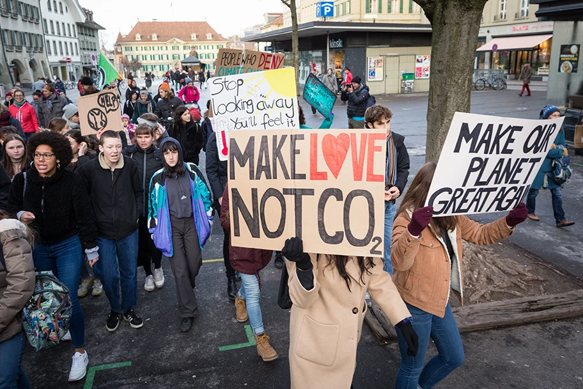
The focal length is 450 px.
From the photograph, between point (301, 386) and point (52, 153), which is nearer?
point (301, 386)

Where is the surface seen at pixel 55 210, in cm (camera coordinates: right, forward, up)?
(-196, 370, -13)

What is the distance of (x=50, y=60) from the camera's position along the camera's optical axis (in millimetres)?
61469

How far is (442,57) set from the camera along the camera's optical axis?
515cm

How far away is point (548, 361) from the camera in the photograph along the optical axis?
12.4 ft

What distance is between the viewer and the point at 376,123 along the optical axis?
4.56 metres

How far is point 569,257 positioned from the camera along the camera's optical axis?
18.7 ft

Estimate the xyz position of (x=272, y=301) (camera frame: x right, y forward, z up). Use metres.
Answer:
(-0.21, 4.91, -1.18)

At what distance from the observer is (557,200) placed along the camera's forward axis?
666cm

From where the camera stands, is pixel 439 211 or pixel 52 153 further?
pixel 52 153

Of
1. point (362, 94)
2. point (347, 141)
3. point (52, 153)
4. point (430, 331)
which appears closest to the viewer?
point (347, 141)

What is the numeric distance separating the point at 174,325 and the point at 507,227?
3232 millimetres

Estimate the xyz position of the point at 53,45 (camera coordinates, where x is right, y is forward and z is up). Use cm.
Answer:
(-3417, 6391, 2142)

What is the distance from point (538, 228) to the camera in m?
6.72

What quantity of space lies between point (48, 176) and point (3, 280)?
3.78ft

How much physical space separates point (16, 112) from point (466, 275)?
10.1 m

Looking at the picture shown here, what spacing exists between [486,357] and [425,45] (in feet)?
95.1

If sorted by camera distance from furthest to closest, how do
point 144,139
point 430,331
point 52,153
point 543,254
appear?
1. point 543,254
2. point 144,139
3. point 52,153
4. point 430,331

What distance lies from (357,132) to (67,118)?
630 centimetres

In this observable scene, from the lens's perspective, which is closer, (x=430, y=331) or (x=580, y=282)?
(x=430, y=331)

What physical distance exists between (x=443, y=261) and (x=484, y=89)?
30.6m

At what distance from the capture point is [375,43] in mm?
28359

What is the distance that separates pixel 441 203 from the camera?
272cm
